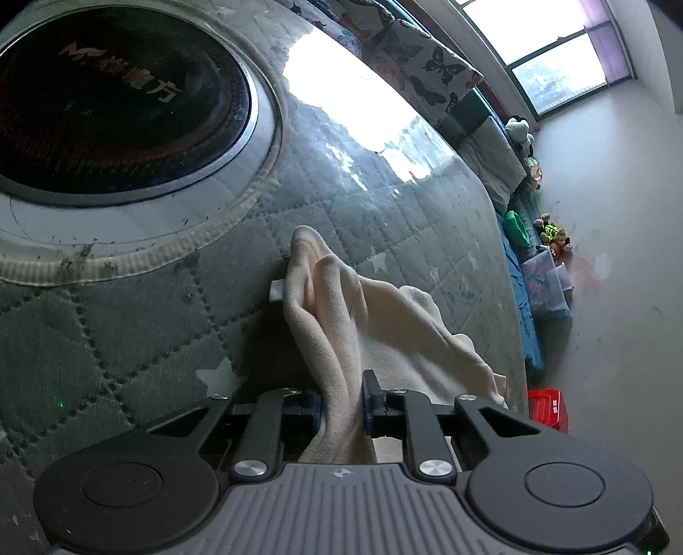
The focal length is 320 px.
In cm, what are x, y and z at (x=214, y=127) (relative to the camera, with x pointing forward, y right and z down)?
(16.6, -8.0, -11.1)

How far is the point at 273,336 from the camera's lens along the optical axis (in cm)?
15.4

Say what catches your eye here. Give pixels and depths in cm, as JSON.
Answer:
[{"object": "round dark heater plate", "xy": [107, 107], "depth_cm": 11.4}, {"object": "quilted grey table cover", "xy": [128, 325], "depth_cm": 10.7}, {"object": "cream garment", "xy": [342, 325], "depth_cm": 14.4}]

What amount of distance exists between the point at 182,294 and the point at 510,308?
45.0 centimetres

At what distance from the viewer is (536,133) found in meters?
2.120

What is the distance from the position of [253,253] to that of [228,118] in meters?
0.101

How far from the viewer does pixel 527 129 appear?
5.447 ft

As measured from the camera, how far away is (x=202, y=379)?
121mm

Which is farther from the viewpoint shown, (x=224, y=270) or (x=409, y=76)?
(x=409, y=76)

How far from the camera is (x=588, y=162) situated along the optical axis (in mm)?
1702

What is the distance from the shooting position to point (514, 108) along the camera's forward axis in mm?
2018

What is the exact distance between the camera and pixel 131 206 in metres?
0.120

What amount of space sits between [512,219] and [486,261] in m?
1.678

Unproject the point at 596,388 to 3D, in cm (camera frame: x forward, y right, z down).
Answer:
(135.8, 150.0, 50.5)

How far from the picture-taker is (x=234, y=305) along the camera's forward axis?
0.145 m

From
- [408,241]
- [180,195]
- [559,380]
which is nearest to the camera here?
[180,195]

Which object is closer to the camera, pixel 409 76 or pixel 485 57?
pixel 409 76

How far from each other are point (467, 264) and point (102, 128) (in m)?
0.372
